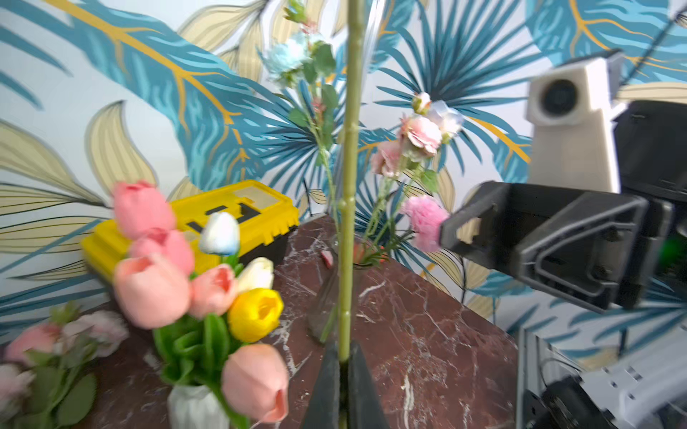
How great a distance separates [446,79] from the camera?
0.674m

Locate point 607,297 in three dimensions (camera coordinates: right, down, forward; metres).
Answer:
(0.152, 0.045, 0.138)

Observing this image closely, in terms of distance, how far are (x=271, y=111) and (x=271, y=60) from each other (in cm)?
27.8

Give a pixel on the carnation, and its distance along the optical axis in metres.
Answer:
(425,222), 0.291 metres

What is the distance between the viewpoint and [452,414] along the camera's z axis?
0.454 meters

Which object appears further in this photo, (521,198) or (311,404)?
(521,198)

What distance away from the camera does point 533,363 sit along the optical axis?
607 millimetres

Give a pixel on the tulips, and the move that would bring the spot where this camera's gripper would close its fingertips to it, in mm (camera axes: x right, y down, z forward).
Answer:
(149, 290), offset (-109, -10, 39)

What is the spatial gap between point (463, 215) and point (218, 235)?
221 mm

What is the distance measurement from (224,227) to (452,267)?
740 mm

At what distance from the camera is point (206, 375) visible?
0.187 metres

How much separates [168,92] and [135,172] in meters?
0.153

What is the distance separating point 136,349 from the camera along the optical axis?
410 millimetres

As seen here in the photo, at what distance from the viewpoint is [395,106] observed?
779 millimetres

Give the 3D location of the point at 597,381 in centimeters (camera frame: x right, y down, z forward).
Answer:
(39.4, 24.4, 37.1)

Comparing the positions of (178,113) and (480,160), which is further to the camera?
(480,160)

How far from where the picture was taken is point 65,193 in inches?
15.21

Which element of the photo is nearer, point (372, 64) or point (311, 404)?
point (311, 404)

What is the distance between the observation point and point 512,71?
0.586 meters

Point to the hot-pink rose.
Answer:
[347, 185]
